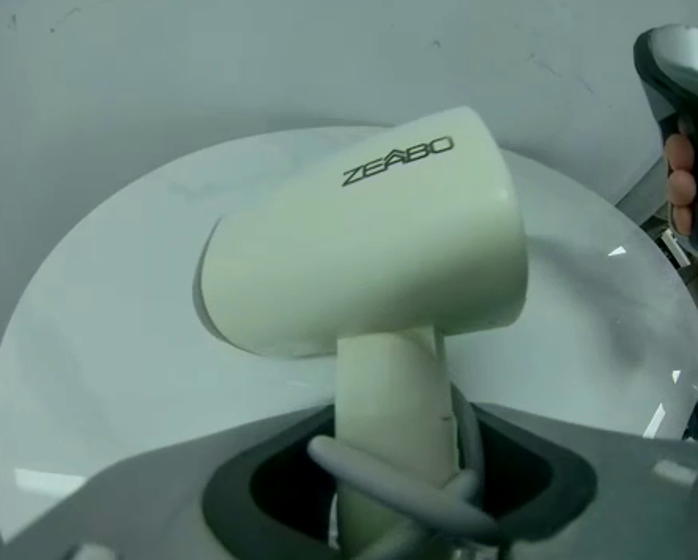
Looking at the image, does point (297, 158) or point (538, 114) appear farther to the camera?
point (538, 114)

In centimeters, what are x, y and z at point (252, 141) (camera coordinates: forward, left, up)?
(23.5, 10.7, 14.7)

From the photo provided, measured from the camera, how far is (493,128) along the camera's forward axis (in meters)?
0.302

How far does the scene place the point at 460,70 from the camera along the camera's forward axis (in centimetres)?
22.7

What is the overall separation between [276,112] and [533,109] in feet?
1.299

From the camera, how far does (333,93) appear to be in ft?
0.790

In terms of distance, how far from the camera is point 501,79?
0.772ft

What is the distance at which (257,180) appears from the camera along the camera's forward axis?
0.202 m

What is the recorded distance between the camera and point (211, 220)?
0.174m

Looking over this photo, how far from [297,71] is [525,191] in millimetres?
335

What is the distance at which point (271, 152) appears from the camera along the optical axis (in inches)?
8.91

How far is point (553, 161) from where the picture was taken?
0.361 meters

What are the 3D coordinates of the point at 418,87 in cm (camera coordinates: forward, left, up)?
(24.5, -7.7, 24.6)

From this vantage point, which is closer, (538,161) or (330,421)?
(330,421)

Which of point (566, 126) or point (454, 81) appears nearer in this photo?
point (454, 81)

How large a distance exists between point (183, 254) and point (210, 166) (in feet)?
0.339

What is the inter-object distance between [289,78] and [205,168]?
0.427 feet
